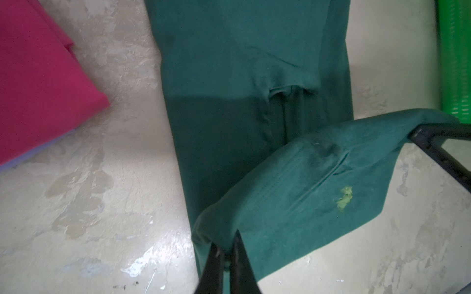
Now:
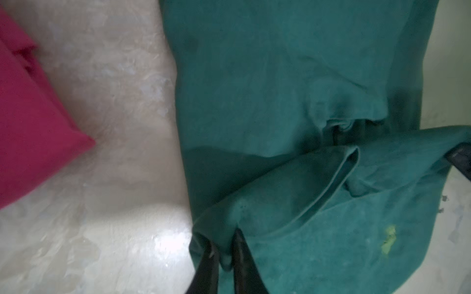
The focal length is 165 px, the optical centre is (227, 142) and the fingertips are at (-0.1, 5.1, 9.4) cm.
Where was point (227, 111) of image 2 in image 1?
[197, 83]
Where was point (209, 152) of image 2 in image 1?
[187, 111]
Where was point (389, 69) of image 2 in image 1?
[319, 53]
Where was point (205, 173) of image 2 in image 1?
[185, 126]
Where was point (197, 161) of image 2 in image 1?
[179, 118]
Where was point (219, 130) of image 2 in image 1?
[193, 95]
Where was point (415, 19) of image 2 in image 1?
[335, 18]
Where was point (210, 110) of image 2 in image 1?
[186, 82]
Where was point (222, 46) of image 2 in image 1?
[191, 40]
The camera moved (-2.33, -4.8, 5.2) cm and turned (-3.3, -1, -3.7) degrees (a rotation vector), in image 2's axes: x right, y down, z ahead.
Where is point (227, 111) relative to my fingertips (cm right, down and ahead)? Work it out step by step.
Match in image 1: (197, 83)
Lens distortion: small, but non-square pixels can throw off triangulation
Depth ~ 11.2 cm
Right of the camera = (x - centre x) * depth / focal length = (227 - 227) * 11.2 / 165 = 0.0 cm
Down from the camera = (y - centre y) * depth / focal length = (111 - 142) * 11.2 / 165 = -2.1 cm
Offset = (right, down, depth) - fingertips = (0.0, -2.1, 11.2) - (-0.1, 5.1, 9.4) = (0.1, -7.2, 1.8) cm
Between the fingers? no
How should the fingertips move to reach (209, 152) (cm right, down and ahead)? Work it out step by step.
Match in image 1: (187, 111)
Lens distortion: small
Corrected for the turn = (187, 111) rotated by (3.3, 1, 3.7) degrees = (192, 99)
Disparity in y = 99 - 152 = -53 px
Pixels from centre = 99 - 142 = -43 px
Depth = (focal length * move down - pixels from centre * move ahead) / disparity = (165 * (-4.8) - (-43) * 5.2) / (-53) = (-792 - (-223.6)) / (-53) = -568.4 / (-53) = 10.7 cm
Right of the camera = (x - centre x) * depth / focal length = (209 - 227) * 10.7 / 165 = -1.2 cm
Down from the camera = (y - centre y) * depth / focal length = (152 - 142) * 10.7 / 165 = 0.6 cm
Offset = (right, down, depth) - fingertips = (-1.2, 0.6, 10.7) - (-0.1, 5.1, 9.4) = (-1.1, -4.5, 1.3) cm
Between the fingers? no
